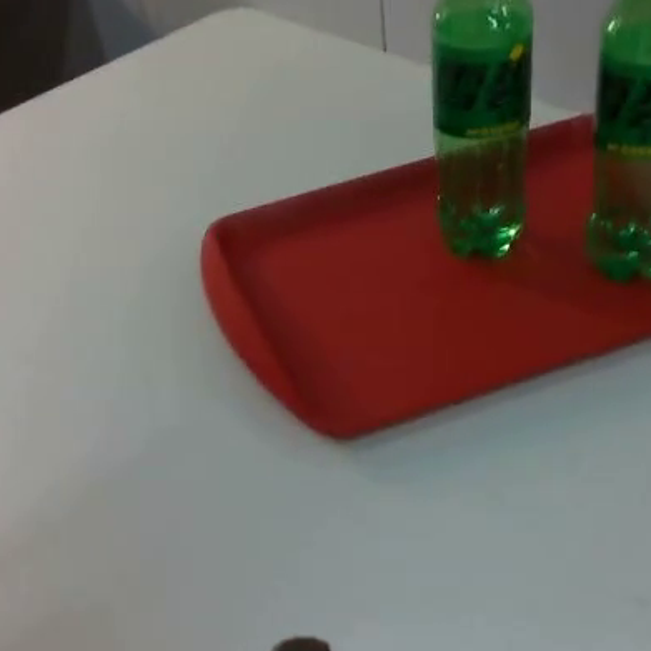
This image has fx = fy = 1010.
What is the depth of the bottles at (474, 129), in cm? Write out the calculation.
Actual size ≈ 6.0 cm
Edge pixels: (433, 129), (526, 129)
Apparent size = 526 - 433 = 93 px
Distance = focal length · actual size / apparent size = 1010 · 6.0 / 93 = 65.2 cm
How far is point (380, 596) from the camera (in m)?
0.52
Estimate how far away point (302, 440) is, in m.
0.61
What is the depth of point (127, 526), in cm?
57.2
